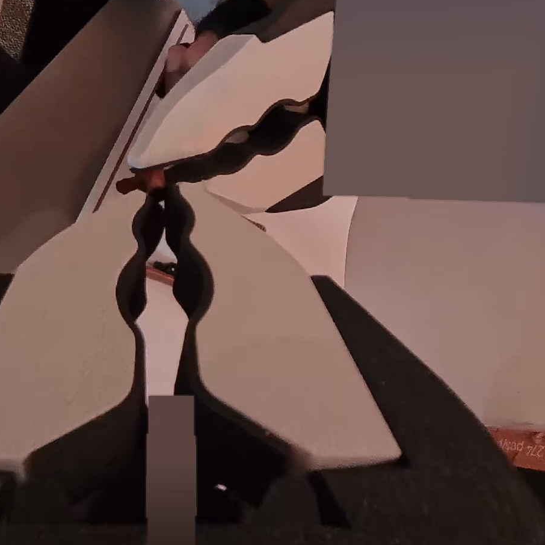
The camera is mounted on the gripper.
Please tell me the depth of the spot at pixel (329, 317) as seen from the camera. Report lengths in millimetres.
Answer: 90 millimetres
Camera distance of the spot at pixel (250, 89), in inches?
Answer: 6.1 inches
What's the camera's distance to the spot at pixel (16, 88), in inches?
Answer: 14.8 inches
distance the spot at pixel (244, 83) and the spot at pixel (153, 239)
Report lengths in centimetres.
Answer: 6.5 centimetres
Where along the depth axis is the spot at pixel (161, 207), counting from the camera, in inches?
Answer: 4.9 inches
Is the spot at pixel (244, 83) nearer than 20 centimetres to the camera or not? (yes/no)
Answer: yes
